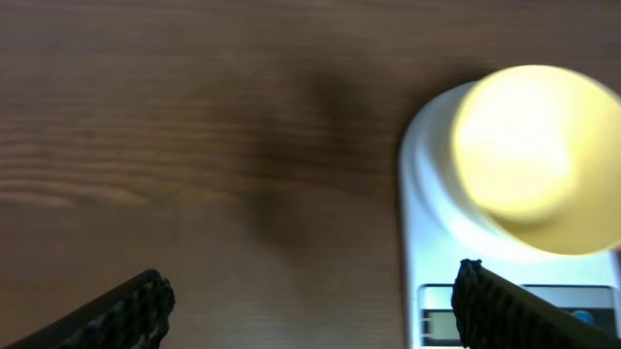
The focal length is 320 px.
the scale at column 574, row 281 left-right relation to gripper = right
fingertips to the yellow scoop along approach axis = 14.7cm
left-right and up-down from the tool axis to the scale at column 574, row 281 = 19.0cm right / 9.6cm down
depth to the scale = 22.5cm
